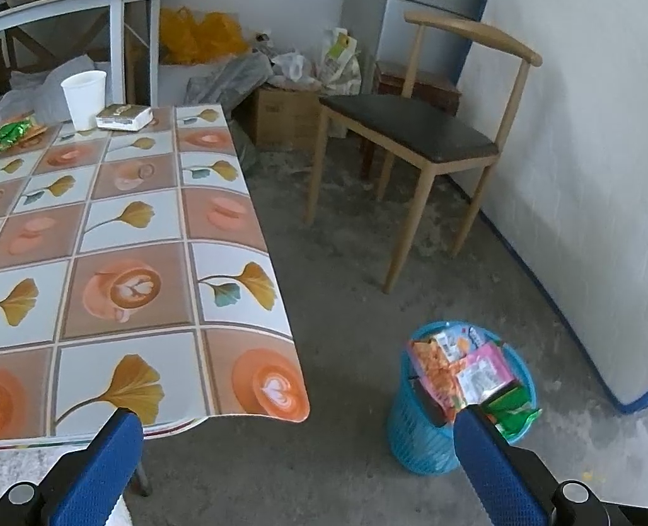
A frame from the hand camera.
Estimate, in the real 3D scene, the distance from the spot at pixel x=396, y=292 to the spot at pixel x=237, y=69. No need to be exact. Don't use digits. Answer: one thousand forty-three millimetres
how far away is the cup at pixel x=83, y=100 from the blue bin at pixel x=460, y=396
No need to be exact. Don't use digits. Answer: seven hundred seventeen millimetres
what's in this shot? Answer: A gripper's view of a table with a coffee-and-leaf print cover holding a white cup and a small box, next to a wooden chair and a blue basket full of colourful packaging on a grey floor.
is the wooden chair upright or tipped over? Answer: upright
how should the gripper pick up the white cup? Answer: gently by the sides, keep it upright, don't squeeze hard
The blue bin at pixel x=460, y=396 — depth? No need to be exact. Don't use digits. Answer: five hundred thirteen millimetres
When you look at this photo, can you tell me which of the two, the cup at pixel x=83, y=100 or the spot at pixel x=237, y=368, is positioned farther away from the camera that took it? Answer: the cup at pixel x=83, y=100
